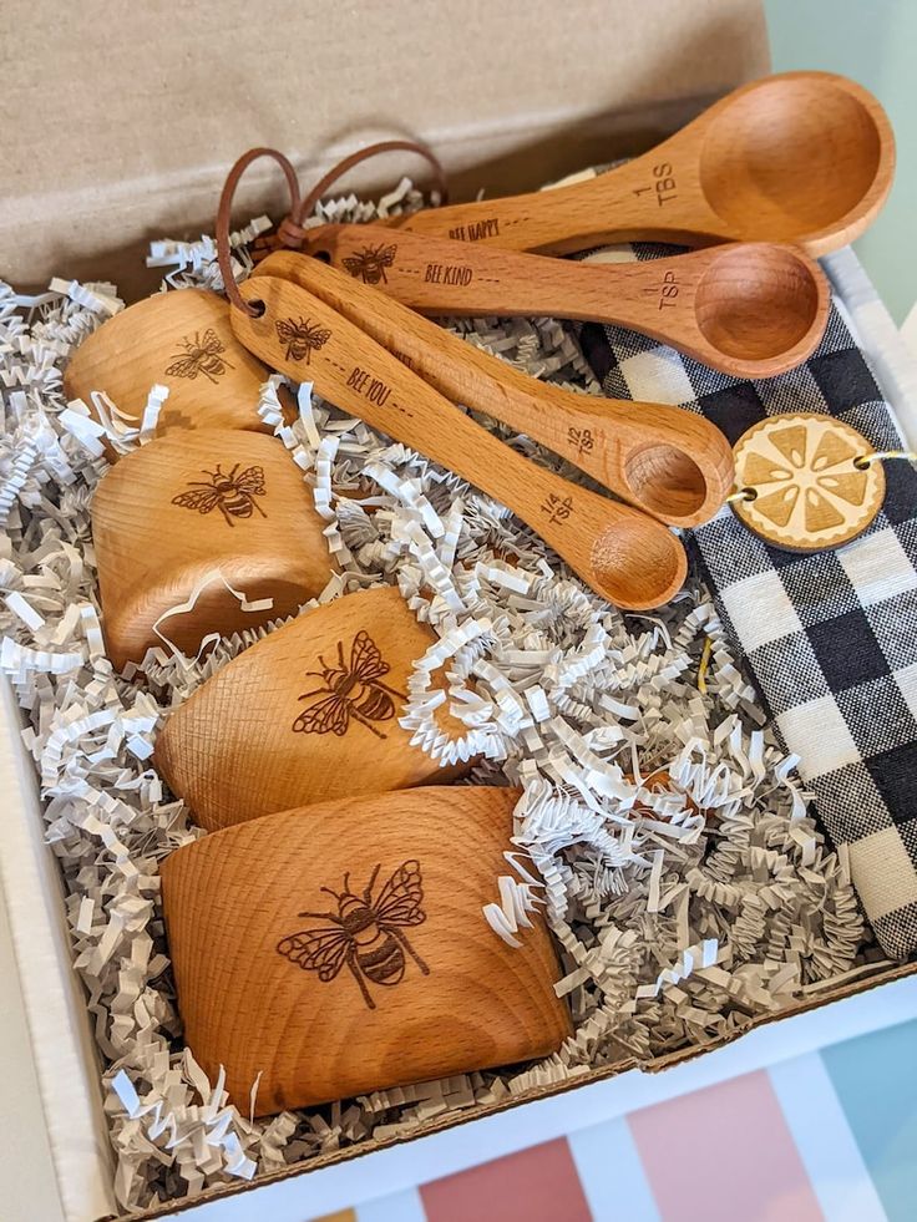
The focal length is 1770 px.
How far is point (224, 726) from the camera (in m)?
0.375
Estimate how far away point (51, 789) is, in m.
0.393
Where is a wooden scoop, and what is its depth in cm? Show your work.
Location: (638, 297)
Opposite edges: (309, 252), (825, 319)
Span in pixels = √((825 − 309)² + (319 − 252)²) = 520 px
Real span ≈ 12.5 cm
Distance = focal length × real span ÷ span in pixels = 1770 × 12.5 ÷ 520 = 42.5 cm
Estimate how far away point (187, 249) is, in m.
0.446
